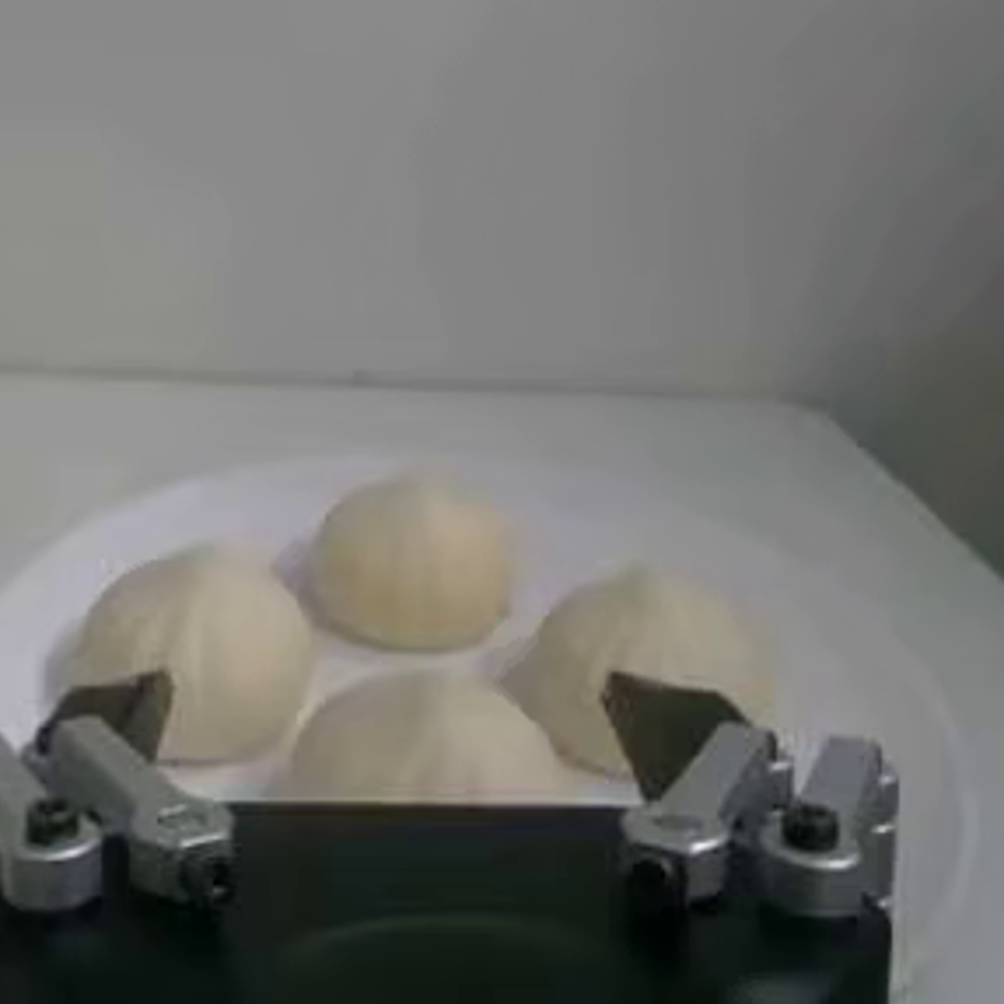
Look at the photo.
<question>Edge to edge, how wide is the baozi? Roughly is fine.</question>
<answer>about 8 centimeters</answer>
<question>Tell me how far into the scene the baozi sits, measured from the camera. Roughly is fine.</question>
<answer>about 41 centimeters</answer>
